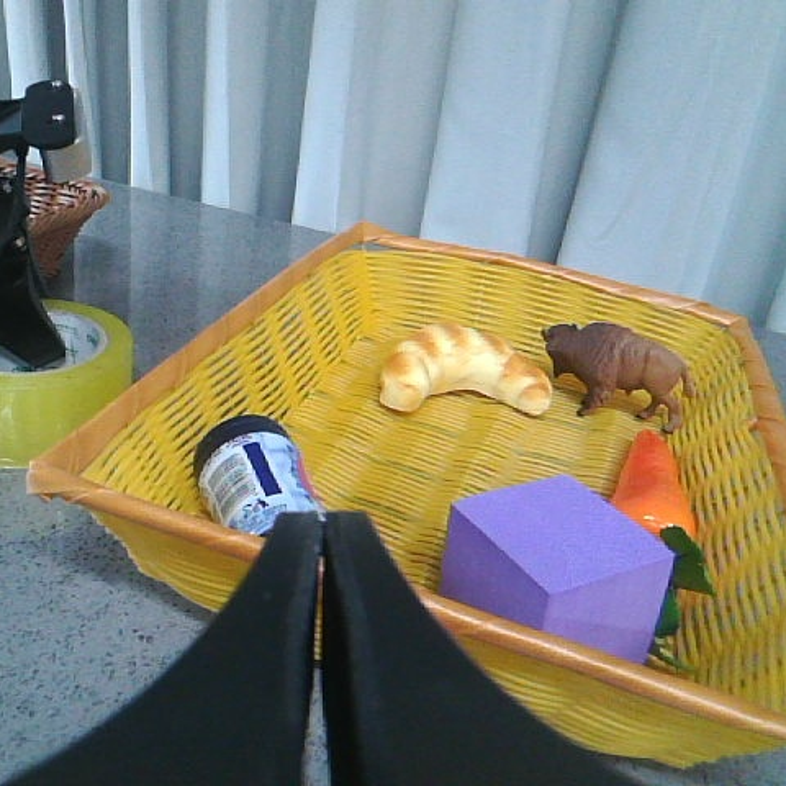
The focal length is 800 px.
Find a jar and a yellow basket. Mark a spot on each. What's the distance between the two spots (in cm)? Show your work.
Jar: pixel (254, 475), depth ≈ 30.9 cm
Yellow basket: pixel (344, 295), depth ≈ 48.5 cm
Gap in the image plane ≈ 9.5 cm
Depth gap = 48.5 − 30.9 = 17.6 cm
Straight-line distance = √(gap in the image plane² + depth gap²) = √(9.5² + 17.6²) = 20.0 cm
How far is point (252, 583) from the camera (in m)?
0.090
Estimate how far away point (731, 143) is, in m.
0.554
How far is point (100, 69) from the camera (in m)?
0.736
